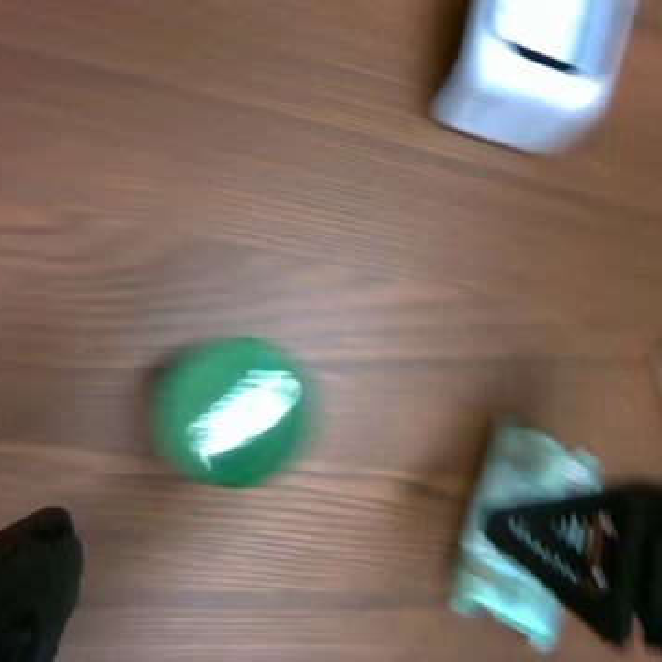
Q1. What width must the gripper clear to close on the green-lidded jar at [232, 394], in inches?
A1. Around 2.6 inches, I'd say.

